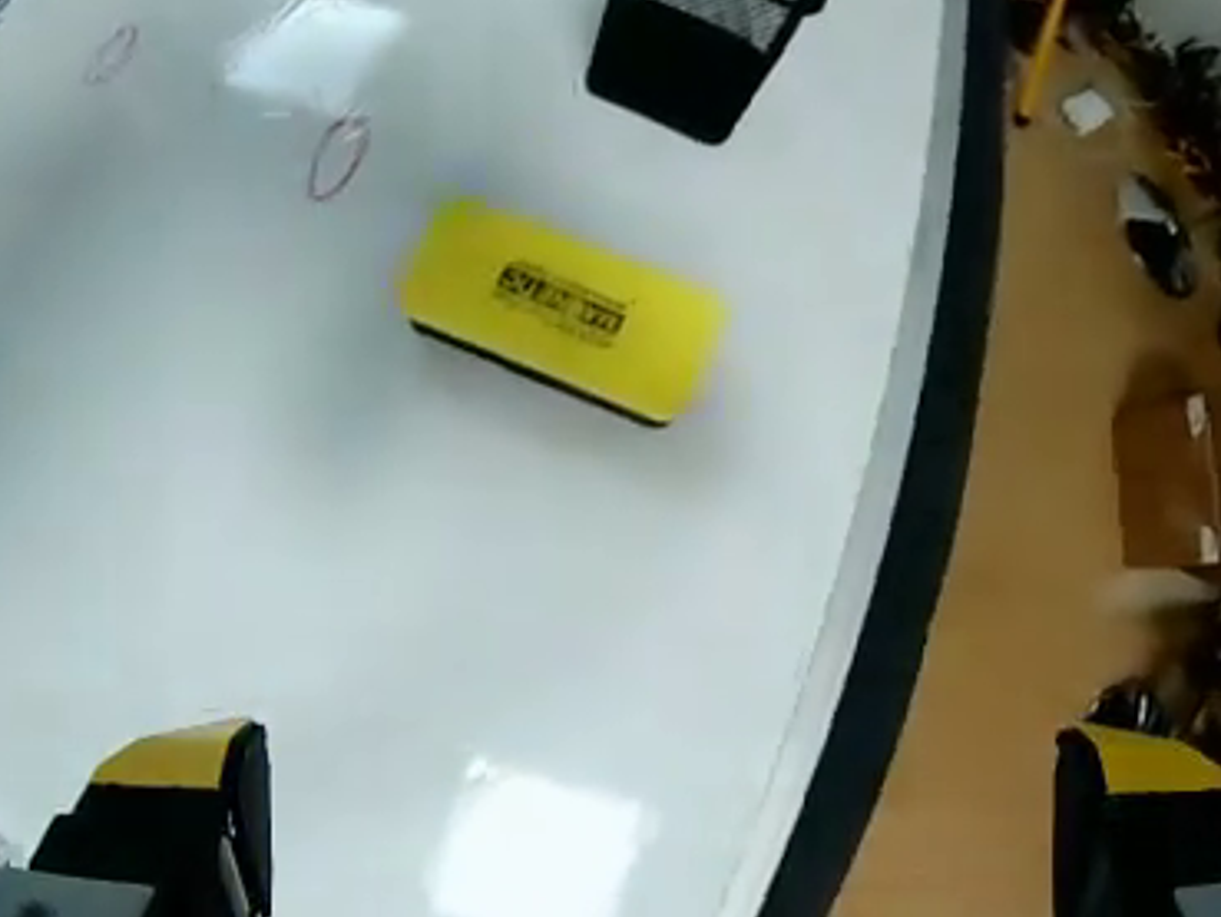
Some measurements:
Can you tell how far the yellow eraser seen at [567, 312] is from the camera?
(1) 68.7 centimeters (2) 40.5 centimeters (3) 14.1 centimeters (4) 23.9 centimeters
4
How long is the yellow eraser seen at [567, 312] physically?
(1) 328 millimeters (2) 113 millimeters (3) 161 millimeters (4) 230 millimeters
2
